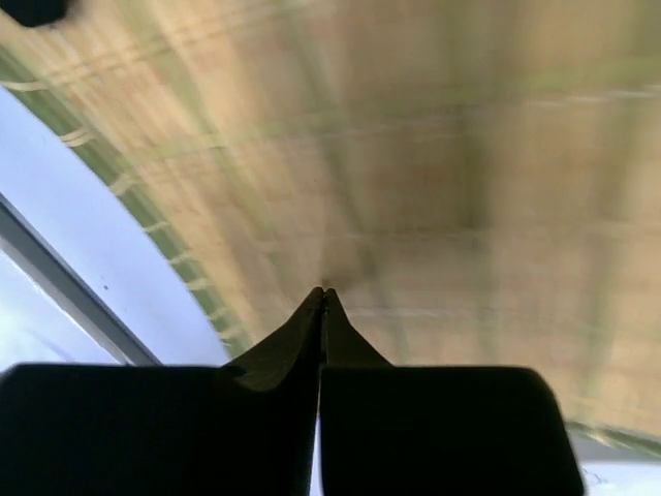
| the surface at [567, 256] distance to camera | 13 cm. |
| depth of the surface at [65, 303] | 19 cm. |
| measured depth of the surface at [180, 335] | 21 cm. |
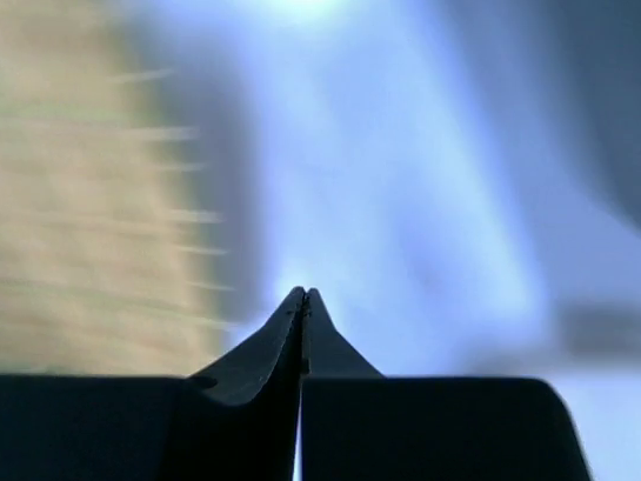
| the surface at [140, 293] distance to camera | 23 cm. |
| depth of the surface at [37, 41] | 19 cm. |
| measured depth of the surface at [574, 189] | 21 cm. |
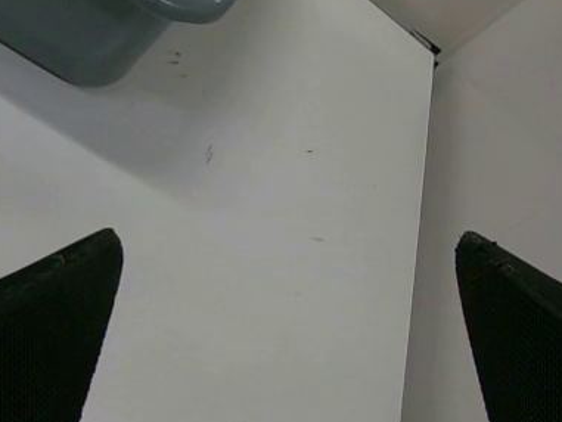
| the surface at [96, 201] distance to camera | 40 cm. |
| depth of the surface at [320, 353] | 45 cm. |
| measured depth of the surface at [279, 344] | 43 cm. |
